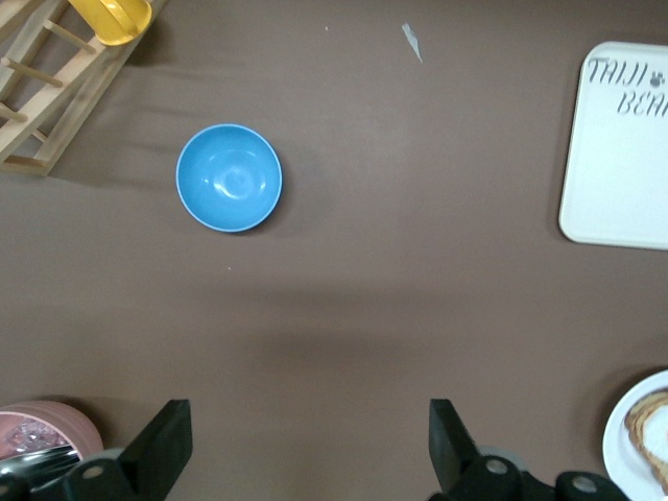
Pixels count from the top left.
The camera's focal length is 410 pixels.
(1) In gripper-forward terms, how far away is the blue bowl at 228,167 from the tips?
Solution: around 39.4 centimetres
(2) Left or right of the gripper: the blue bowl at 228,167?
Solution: left
